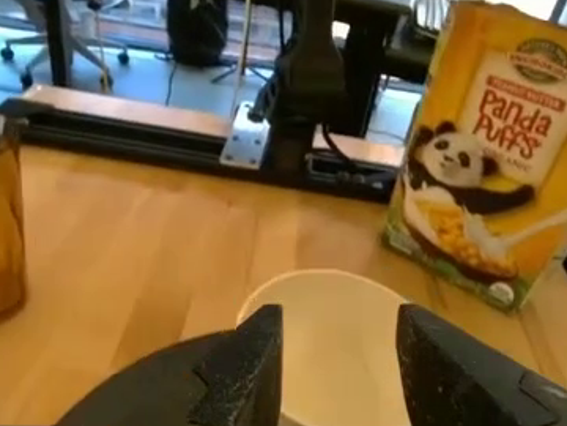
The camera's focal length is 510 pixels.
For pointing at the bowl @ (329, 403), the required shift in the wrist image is down.
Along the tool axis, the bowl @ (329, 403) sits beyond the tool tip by 22.0cm.
